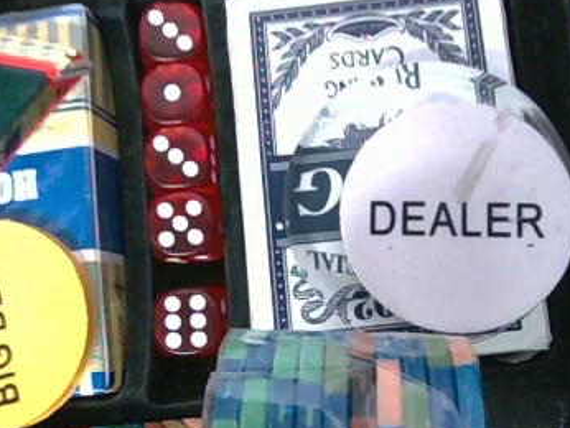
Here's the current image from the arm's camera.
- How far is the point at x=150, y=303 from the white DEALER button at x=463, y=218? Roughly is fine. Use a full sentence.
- The distance separating the point at x=150, y=303 and the white DEALER button at x=463, y=218 is roughly 8 cm.
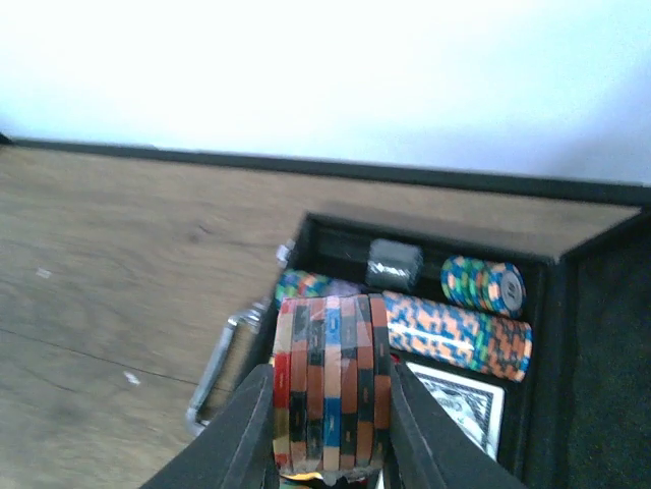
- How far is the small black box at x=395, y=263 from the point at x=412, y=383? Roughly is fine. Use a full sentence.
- The distance separating the small black box at x=395, y=263 and the point at x=412, y=383 is roughly 23 cm.
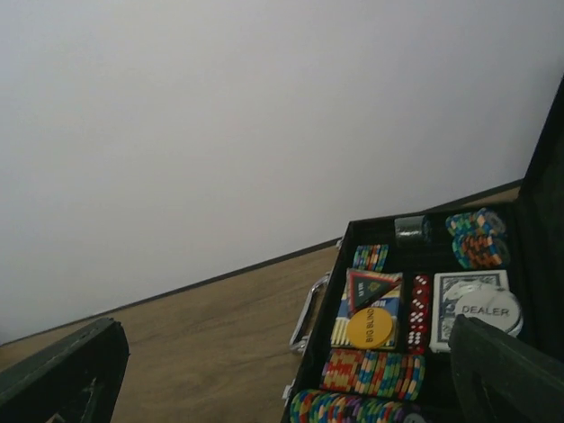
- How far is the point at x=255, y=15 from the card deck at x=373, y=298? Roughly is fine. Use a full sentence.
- The distance separating the point at x=255, y=15 and the card deck at x=373, y=298 is roughly 34 cm.
